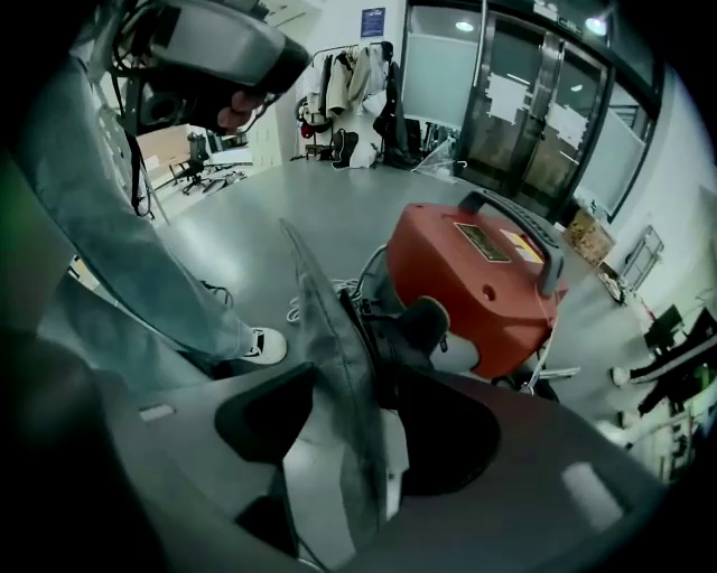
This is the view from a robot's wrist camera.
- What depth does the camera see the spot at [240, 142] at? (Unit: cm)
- about 395 centimetres
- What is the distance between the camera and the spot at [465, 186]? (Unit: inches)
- about 71 inches
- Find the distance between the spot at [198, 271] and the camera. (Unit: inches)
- about 26 inches
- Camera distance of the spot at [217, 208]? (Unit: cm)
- about 107 centimetres
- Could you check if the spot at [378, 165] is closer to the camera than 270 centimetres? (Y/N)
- Y
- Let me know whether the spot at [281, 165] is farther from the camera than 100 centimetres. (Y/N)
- Y
